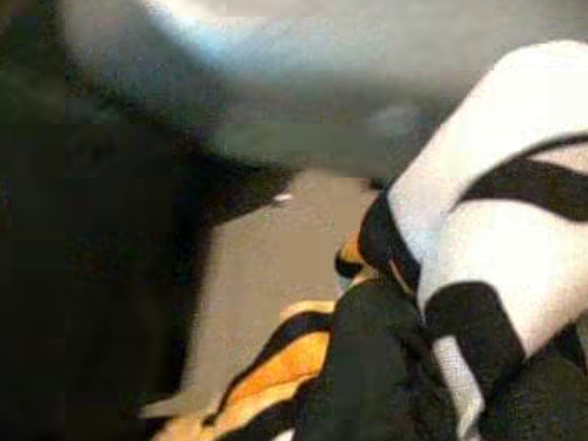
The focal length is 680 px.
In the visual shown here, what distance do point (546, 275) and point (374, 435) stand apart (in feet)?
0.08

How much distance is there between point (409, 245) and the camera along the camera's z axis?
0.278ft

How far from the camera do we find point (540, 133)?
7.5 cm

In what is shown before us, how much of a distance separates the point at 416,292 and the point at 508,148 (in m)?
0.02

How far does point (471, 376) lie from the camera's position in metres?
0.07

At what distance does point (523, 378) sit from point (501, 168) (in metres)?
0.02

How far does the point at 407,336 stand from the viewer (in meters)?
0.07

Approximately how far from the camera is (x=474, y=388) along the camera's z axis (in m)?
0.07

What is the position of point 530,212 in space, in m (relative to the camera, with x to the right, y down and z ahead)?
(0.025, -0.001, 0.070)

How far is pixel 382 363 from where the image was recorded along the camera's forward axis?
69mm

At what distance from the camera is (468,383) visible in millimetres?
66

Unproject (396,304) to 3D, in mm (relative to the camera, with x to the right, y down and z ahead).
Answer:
(12, 10, 80)

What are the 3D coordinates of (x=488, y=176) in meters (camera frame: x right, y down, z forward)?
(0.022, -0.005, 0.074)

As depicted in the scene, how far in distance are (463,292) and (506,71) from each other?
0.03 meters

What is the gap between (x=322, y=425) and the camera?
0.07 m

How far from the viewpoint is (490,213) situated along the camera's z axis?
0.234ft
